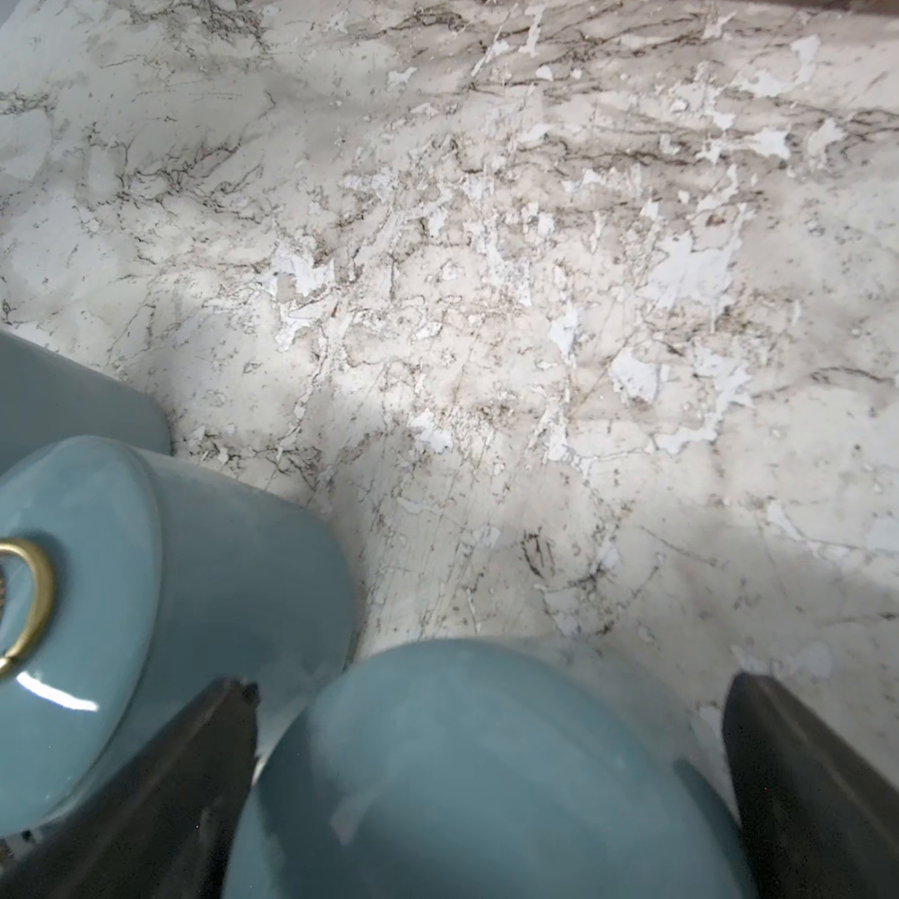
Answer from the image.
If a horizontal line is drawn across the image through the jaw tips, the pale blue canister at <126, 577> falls above it.
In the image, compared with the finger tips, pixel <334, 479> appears higher.
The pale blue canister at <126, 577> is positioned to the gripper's left.
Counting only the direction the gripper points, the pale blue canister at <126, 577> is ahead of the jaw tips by 2.0 cm.
